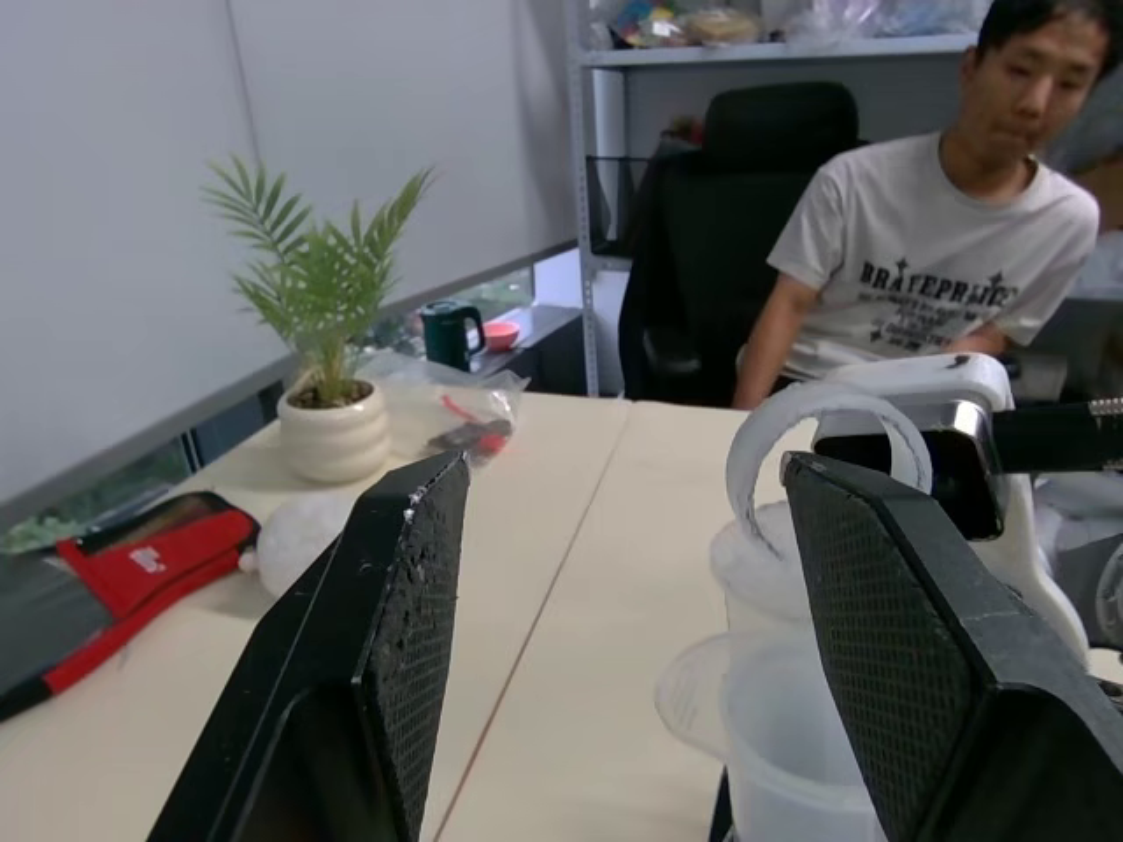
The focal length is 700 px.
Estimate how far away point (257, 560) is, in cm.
45.9
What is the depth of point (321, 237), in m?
0.549
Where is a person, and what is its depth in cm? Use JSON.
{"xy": [930, 246], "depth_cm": 107.9}
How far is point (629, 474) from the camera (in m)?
0.629
